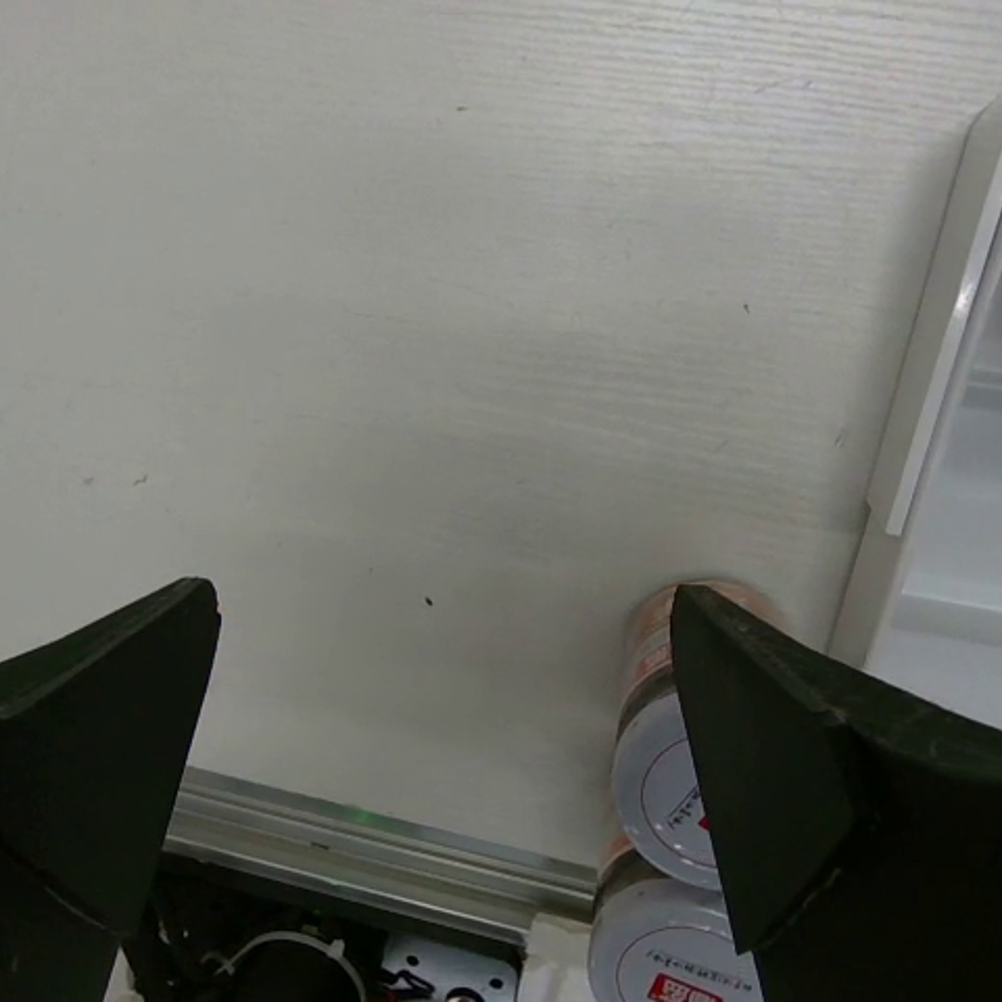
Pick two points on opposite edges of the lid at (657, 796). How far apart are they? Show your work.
Actual size ≈ 5.0 cm
Edges: (638, 714), (676, 878)
Size in the image = √((676 - 638)² + (878 - 714)²) = 168 px
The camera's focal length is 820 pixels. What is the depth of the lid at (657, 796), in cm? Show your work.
Distance from the camera = focal length × actual size / size in the image = 820 × 5.0 / 168 = 24.4 cm
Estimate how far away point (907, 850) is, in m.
0.069
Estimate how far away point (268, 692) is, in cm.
36.6
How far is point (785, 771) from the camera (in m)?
0.095
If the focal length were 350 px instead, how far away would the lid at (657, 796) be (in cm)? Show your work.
Distance from the camera = focal length × actual size / size in the image = 350 × 5.0 / 168 = 10.4 cm
